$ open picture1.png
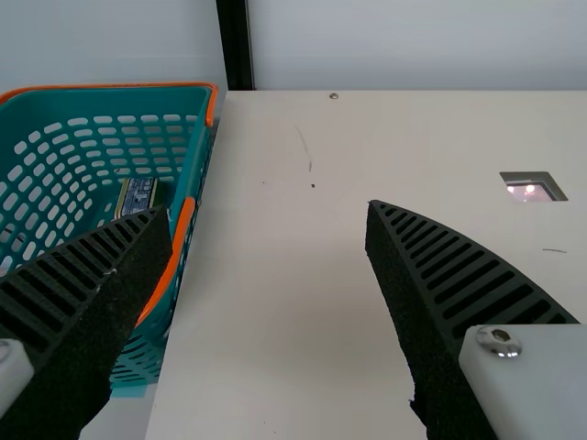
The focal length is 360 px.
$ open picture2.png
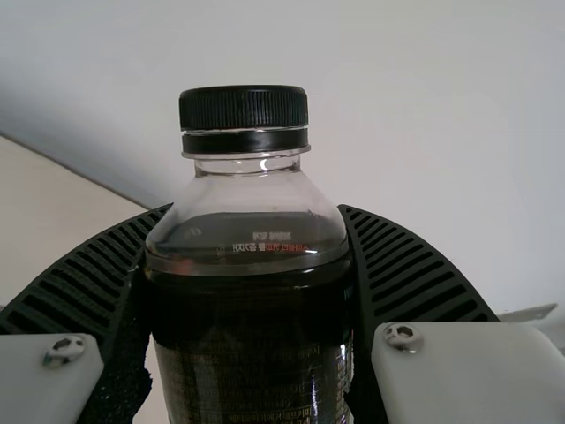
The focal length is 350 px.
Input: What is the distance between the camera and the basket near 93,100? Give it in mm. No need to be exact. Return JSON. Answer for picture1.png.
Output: {"value_mm": 498}
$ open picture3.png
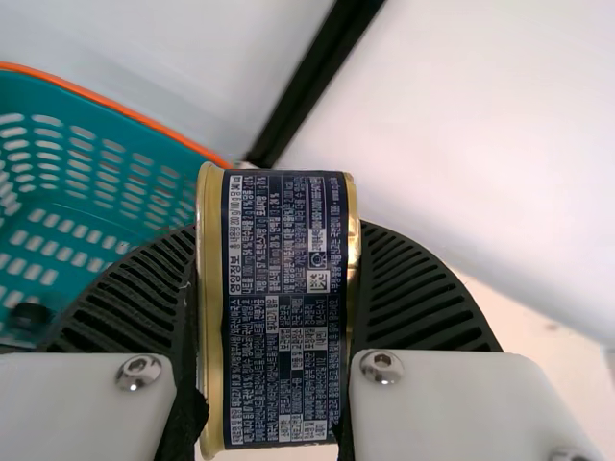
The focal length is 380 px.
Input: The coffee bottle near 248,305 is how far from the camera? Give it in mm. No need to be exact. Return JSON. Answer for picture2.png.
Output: {"value_mm": 81}
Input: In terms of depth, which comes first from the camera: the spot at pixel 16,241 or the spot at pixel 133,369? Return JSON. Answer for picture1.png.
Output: {"value": "spot at pixel 133,369"}
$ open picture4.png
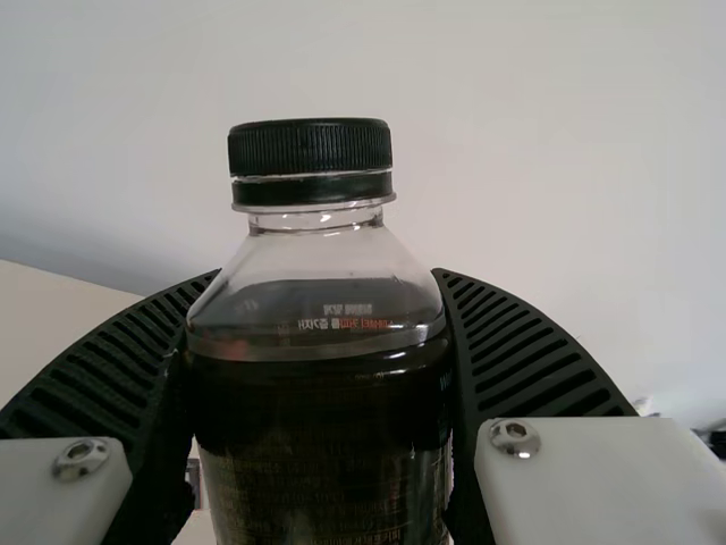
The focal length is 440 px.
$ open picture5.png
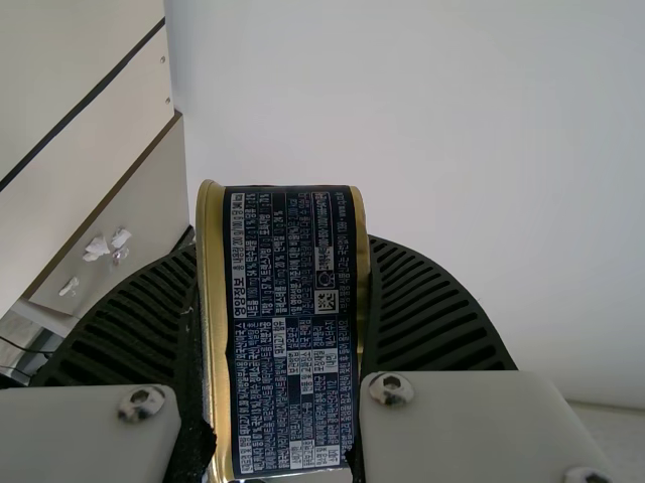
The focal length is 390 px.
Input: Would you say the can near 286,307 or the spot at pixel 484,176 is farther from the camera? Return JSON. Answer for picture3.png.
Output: {"value": "spot at pixel 484,176"}
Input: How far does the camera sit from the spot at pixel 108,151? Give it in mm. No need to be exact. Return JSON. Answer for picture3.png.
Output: {"value_mm": 430}
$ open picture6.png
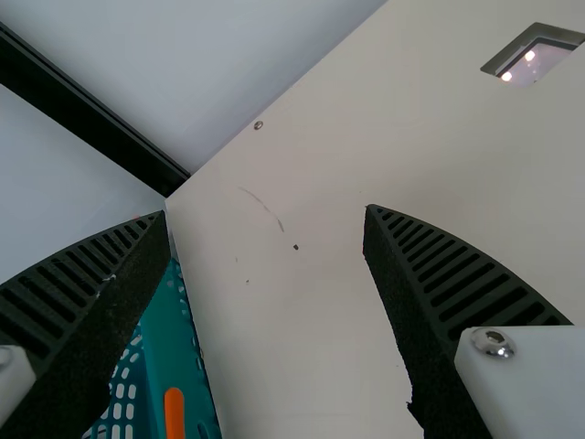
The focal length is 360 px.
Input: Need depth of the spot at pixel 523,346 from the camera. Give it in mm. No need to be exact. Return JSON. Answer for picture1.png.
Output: {"value_mm": 67}
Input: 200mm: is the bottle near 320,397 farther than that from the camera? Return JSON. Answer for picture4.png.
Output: {"value": false}
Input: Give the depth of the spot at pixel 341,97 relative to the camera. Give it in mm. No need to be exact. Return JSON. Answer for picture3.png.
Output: {"value_mm": 451}
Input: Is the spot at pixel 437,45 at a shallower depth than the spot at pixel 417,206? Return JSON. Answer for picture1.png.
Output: {"value": false}
